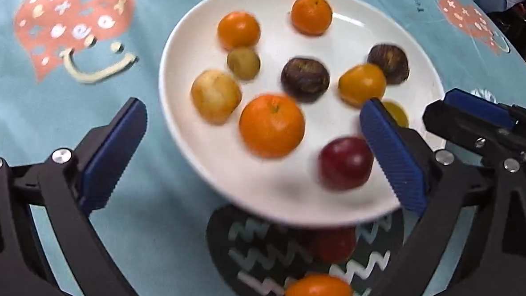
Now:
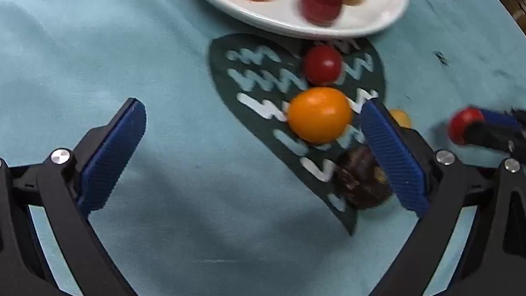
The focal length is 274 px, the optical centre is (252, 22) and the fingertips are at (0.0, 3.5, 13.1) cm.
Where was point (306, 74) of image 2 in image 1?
[315, 249]
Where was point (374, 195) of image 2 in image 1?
out of view
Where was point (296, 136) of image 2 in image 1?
out of view
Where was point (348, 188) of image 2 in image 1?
out of view
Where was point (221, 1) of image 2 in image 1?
[221, 188]
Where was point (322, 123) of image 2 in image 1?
out of view
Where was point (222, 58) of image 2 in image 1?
[223, 237]
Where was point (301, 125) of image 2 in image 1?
out of view
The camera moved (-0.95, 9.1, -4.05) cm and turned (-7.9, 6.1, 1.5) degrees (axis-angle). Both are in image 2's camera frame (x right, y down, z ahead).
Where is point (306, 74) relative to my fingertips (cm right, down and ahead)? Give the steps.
In image 1: (315, 249)
Lens distortion: too large to triangulate
Depth by eye ≈ 18.9 cm
Right of the camera = (x − centre x) × depth / focal length = (306 − 252) × 18.9 / 274 = 3.7 cm
Down from the camera = (y − centre y) × depth / focal length = (74 − 22) × 18.9 / 274 = 3.6 cm
From the fingertips = (right, down, depth) − fingertips = (3.7, 3.6, 18.9) − (0.0, 3.5, 13.1) = (3.7, 0.1, 5.8) cm
If I closed now, would that point be between the fingertips? no
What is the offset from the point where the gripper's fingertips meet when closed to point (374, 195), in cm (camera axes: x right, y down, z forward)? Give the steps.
In image 1: out of view, so can't triangulate
Depth by eye ≈ 12.3 cm
Right of the camera ≈ 7.0 cm
Down from the camera ≈ 9.9 cm
From the fingertips = (right, down, depth) − fingertips = (7.0, 9.9, 12.3) − (0.0, 3.5, 13.1) = (7.0, 6.4, -0.8) cm
If I closed now, would that point be between the fingertips? no
